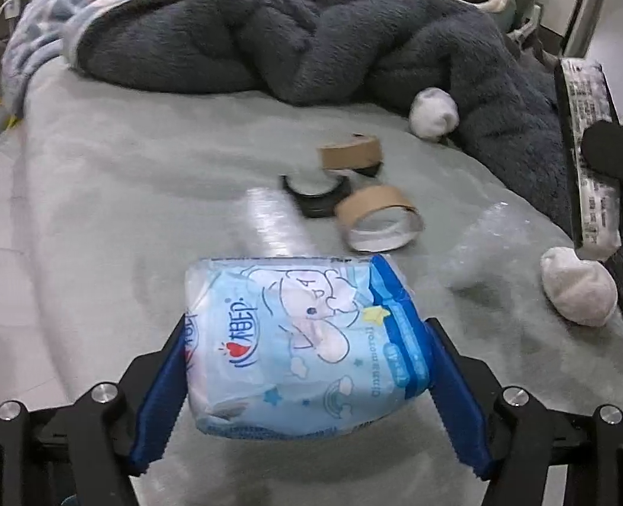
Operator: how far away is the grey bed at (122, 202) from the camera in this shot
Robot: About 24.0 centimeters.
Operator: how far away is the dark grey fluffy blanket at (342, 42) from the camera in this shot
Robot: About 35.8 centimeters.
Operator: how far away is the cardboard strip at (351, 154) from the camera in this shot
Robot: About 27.2 centimeters.
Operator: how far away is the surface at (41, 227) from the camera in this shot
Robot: About 23.5 centimeters.
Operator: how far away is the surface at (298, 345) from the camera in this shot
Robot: About 10.0 centimeters.
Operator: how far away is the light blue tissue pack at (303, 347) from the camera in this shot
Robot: About 10.0 centimeters.
